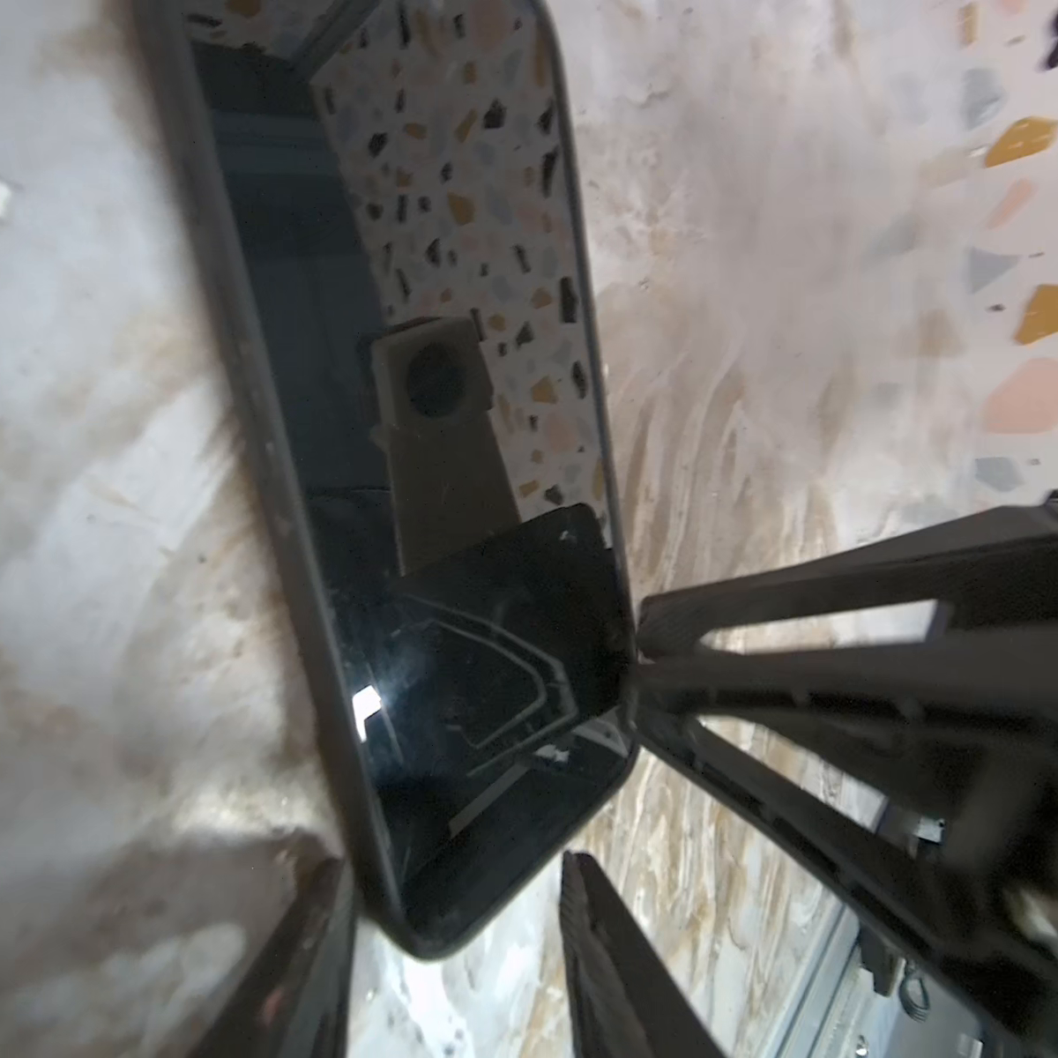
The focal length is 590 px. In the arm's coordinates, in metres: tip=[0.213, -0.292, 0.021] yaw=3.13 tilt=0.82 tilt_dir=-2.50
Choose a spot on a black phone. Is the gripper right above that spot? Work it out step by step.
Black phone: at (369, 130)
Where the gripper would land: (415, 879)
Gap right in the picture ≈ -0.009 m
Gap up in the picture ≈ 0.113 m
Picture right, in the arm's axes = (cos(yaw), sin(yaw)) = (cos(3.13), sin(3.13)) = (-1.000, 0.012)
Picture up, in the arm's axes = (-sin(yaw), cos(yaw)) = (-0.012, -1.000)
Move = gap right * picture right + gap up * picture up = -0.009 * (-1.000, 0.012) + 0.113 * (-0.012, -1.000) = (0.008, -0.113) m
New position = tip + move = (0.213, -0.292) + (0.008, -0.113) = (0.221, -0.405) m
Distance to move = sqrt(0.008^2 + (-0.113)^2) = 0.113 m
Lined up (within 0.02 m)? 0.113 >= 0.02, so no
